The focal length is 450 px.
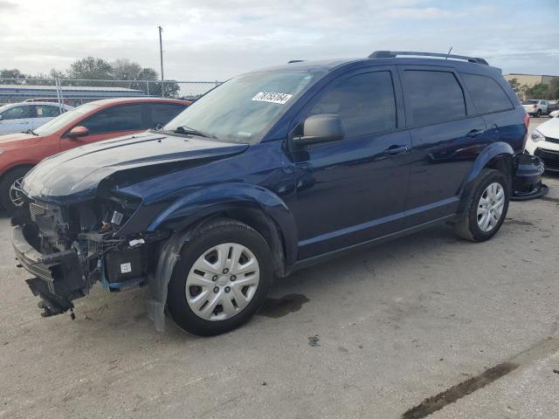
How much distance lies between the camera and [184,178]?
287cm

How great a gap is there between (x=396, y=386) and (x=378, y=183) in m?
1.72

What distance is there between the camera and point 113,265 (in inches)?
108

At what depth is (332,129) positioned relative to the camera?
10.3 ft

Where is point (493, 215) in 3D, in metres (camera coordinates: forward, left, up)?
(4.94, -2.33, -0.06)

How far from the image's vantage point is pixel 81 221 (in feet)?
9.53

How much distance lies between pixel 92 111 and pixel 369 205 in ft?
16.3

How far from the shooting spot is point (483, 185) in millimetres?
4691

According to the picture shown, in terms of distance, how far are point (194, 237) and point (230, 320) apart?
658 millimetres

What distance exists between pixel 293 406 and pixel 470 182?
3118mm

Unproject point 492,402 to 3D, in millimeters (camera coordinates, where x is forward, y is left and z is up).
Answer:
(2414, -1132, -1030)

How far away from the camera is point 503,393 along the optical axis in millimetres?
2482

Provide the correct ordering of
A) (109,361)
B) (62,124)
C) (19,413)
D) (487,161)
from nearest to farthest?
(19,413) < (109,361) < (487,161) < (62,124)

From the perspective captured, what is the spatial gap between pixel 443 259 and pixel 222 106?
8.52 feet

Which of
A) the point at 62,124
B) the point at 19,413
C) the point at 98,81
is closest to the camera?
the point at 19,413

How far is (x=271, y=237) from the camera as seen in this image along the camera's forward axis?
3279 millimetres

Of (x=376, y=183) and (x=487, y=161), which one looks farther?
(x=487, y=161)

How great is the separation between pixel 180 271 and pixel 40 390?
1.01 m

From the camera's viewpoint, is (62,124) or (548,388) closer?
(548,388)

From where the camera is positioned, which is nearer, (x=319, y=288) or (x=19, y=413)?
(x=19, y=413)

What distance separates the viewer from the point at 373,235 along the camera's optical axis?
12.7 feet

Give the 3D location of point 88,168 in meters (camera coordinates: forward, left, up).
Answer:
(2.96, 1.25, 0.27)

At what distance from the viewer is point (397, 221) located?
403 cm
